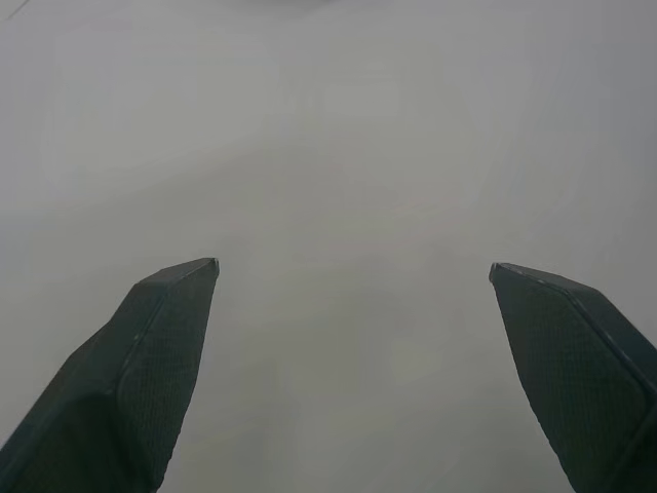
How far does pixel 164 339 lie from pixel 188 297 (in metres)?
0.01

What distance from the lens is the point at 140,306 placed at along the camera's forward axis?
2.66 inches

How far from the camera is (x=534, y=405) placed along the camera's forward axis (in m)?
0.08

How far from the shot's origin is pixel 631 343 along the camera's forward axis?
0.201 feet

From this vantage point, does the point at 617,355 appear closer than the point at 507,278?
Yes

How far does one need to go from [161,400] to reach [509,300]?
0.247 feet

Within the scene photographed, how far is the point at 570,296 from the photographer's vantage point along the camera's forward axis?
0.07 meters

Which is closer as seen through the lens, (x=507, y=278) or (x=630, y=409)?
(x=630, y=409)

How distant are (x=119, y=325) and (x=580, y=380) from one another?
0.248ft

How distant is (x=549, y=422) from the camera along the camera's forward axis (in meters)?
0.07

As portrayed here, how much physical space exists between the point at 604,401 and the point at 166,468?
73 mm

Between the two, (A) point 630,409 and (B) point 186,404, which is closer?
(A) point 630,409

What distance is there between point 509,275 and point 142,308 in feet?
0.25

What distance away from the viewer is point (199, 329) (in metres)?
0.09

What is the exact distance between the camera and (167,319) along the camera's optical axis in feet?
0.23

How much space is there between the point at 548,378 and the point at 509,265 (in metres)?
0.03

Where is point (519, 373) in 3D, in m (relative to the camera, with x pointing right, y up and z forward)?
(0.040, -0.026, 0.085)

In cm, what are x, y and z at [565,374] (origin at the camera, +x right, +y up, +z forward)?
(4.1, -2.2, 7.0)

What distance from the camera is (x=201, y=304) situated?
89 millimetres

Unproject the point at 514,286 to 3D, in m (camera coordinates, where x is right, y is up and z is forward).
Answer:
(0.041, -0.009, 0.090)

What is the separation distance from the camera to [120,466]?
0.06m
